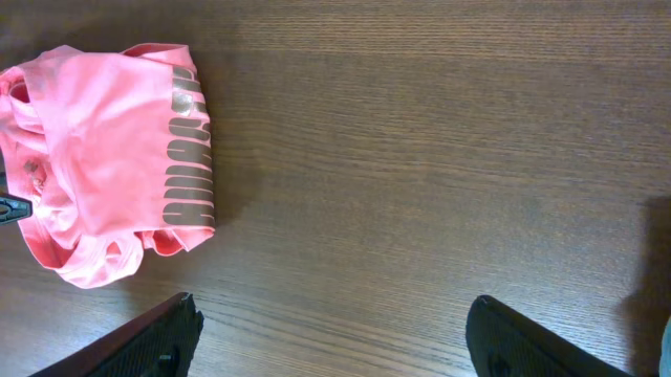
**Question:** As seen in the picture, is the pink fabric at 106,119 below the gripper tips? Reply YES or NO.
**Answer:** NO

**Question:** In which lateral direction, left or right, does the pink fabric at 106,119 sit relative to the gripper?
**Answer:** left

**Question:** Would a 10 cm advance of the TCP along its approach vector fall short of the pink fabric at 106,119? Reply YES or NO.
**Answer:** YES

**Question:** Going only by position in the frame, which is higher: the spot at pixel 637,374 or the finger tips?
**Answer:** the finger tips

